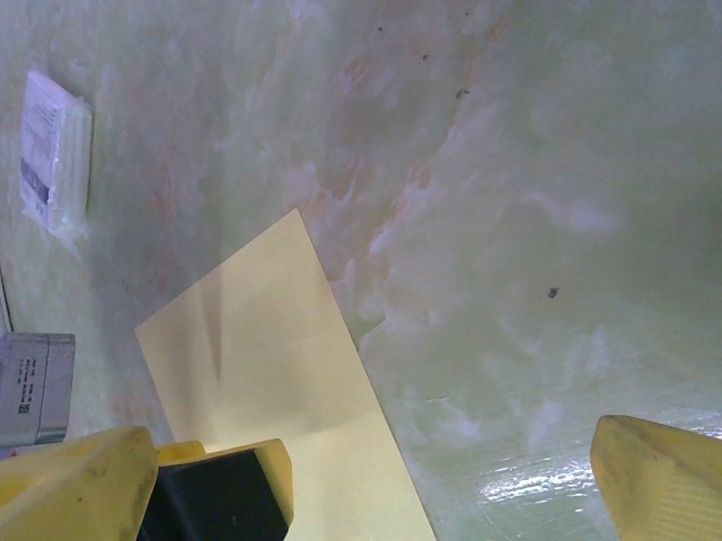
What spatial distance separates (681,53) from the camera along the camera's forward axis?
110 millimetres

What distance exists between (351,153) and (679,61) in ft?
0.355

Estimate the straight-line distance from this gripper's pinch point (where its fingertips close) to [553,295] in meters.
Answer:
0.080

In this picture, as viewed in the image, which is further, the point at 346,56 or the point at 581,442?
the point at 346,56

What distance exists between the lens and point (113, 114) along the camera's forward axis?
28.4 cm

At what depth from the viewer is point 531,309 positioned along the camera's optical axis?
0.474 feet

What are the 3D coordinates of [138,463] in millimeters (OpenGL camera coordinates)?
(-46, -39, -89)

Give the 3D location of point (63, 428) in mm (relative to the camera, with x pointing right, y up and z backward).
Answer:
(-118, -62, -170)

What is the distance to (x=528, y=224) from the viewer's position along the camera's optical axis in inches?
5.52

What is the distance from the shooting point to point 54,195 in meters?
0.305

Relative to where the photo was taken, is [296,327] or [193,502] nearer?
[193,502]

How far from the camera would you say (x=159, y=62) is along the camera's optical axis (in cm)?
24.4

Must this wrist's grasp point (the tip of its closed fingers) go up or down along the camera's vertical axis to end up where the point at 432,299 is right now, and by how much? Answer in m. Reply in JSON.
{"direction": "up", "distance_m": 0.026}

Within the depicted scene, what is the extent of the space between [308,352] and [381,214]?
0.264 feet

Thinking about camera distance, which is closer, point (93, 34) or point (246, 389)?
point (246, 389)

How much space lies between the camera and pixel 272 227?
0.212 metres

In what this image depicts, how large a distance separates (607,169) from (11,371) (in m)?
0.217

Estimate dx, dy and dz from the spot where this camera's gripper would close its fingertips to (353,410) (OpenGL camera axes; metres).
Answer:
(-0.007, -0.028, -0.108)

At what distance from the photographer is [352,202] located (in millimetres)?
181

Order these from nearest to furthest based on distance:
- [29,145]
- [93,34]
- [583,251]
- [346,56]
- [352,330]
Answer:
[583,251] → [346,56] → [352,330] → [93,34] → [29,145]

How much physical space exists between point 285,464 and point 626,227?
163mm

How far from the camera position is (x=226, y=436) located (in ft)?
0.889

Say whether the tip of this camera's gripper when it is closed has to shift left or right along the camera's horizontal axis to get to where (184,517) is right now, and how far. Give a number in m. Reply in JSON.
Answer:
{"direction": "left", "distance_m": 0.063}

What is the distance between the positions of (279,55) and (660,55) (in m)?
0.143

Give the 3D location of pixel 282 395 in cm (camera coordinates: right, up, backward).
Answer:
(-4.3, -6.5, -23.1)

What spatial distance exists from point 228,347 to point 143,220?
10.6cm

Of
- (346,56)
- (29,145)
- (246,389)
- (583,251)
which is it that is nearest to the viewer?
(583,251)
